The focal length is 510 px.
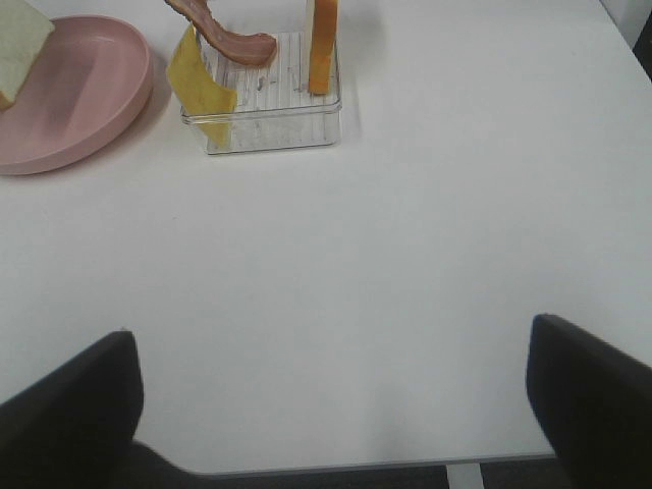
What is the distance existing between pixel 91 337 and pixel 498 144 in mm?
349

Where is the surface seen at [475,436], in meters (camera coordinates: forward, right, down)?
(0.301, 0.088, 0.123)

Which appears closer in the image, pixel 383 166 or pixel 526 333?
pixel 526 333

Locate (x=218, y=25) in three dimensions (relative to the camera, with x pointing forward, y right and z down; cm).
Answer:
(49.8, -10.4, -19.5)

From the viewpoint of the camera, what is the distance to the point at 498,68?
1.591ft

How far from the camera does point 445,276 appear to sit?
36.2 centimetres

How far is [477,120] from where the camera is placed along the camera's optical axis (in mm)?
448

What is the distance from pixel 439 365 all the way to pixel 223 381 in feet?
0.457

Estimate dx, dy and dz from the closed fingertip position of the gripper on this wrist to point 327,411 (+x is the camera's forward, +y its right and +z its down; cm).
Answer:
(19.5, 0.1, 8.3)

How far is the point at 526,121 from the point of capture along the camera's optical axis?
17.46 inches

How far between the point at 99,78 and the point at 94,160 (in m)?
0.111

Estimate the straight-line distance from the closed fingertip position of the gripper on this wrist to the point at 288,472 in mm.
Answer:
212

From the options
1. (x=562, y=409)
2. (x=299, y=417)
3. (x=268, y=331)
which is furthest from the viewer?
(x=268, y=331)

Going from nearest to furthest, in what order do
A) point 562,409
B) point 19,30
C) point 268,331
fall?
1. point 562,409
2. point 268,331
3. point 19,30

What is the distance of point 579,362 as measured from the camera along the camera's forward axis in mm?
98

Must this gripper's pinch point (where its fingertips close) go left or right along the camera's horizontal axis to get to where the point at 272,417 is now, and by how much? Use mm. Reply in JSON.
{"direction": "left", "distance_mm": 33}

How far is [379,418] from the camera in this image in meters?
0.311

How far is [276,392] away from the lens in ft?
1.063

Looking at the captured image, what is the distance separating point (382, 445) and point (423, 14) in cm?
43.3

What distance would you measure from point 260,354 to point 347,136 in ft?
0.683

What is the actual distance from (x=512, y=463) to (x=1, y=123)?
20.28 inches

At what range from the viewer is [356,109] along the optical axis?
46.8 cm

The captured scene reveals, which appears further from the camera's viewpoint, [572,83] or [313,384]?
[572,83]

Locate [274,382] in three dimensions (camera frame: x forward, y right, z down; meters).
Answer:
(0.328, -0.033, 0.101)

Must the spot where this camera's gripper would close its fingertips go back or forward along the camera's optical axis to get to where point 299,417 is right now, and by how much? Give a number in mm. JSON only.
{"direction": "forward", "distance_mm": 194}

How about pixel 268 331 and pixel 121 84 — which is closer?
pixel 268 331

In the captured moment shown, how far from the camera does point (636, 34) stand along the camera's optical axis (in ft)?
1.708
